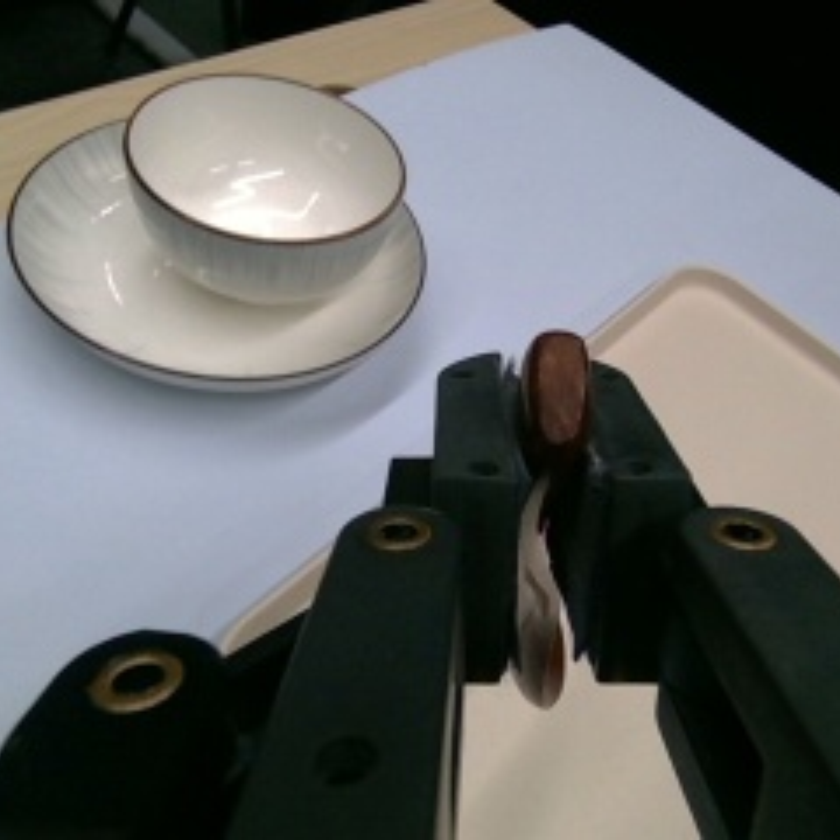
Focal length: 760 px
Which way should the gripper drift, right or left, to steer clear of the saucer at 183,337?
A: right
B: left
A
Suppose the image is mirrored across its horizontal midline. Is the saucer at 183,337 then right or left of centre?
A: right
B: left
B
